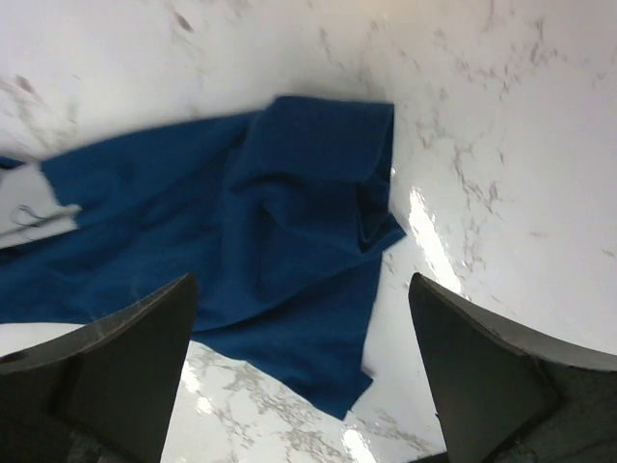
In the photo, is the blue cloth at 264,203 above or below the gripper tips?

In the photo, the blue cloth at 264,203 is above the gripper tips.

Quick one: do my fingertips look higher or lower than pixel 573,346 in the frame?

The fingertips are higher in the frame.

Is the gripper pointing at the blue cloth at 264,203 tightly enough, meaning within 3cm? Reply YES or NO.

NO

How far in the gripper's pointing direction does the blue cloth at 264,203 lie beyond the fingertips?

The blue cloth at 264,203: 0.082m.

